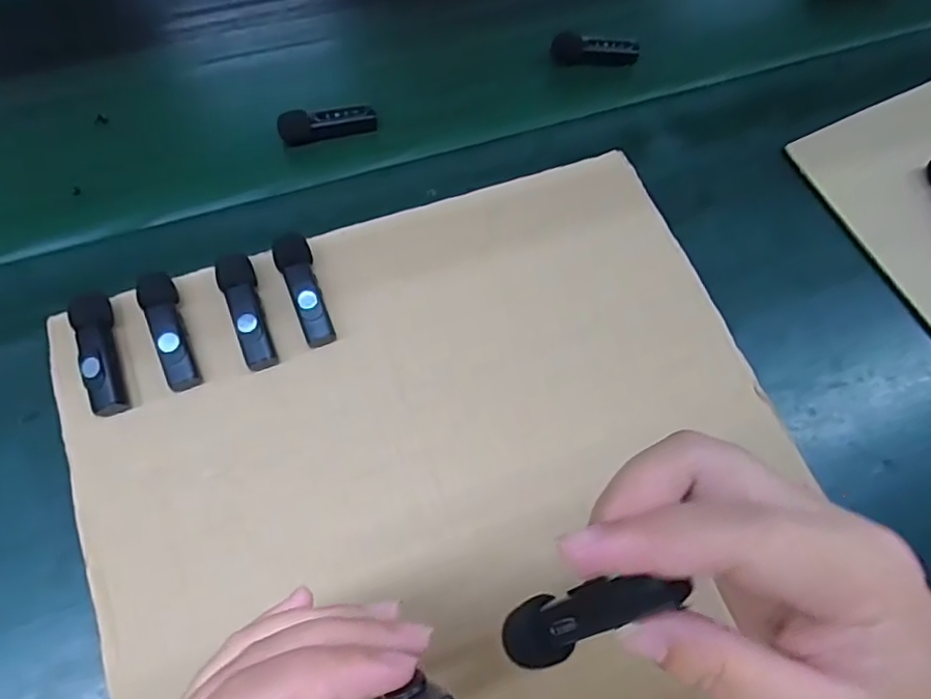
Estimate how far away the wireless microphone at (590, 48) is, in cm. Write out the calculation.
Edges: (550, 48), (639, 49)
Real size across the line of sight: about 6.7 cm
Size in pixels = sqrt((639 - 550)^2 + (49 - 48)^2) = 89 px
Focal length: about 620 px
Distance from the camera = focal length * real size / size in pixels = 620 * 6.7 / 89 = 46.7 cm
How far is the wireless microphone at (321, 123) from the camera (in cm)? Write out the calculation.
Edges: (277, 130), (375, 112)
Real size across the line of sight: about 6.7 cm
Size in pixels = sqrt((375 - 277)^2 + (130 - 112)^2) = 100 px
Distance from the camera = focal length * real size / size in pixels = 620 * 6.7 / 100 = 41.5 cm
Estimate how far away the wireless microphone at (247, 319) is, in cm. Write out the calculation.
Edges: (228, 255), (267, 367)
Real size across the line of sight: about 6.2 cm
Size in pixels = sqrt((267 - 228)^2 + (367 - 255)^2) = 119 px
Distance from the camera = focal length * real size / size in pixels = 620 * 6.2 / 119 = 32.3 cm
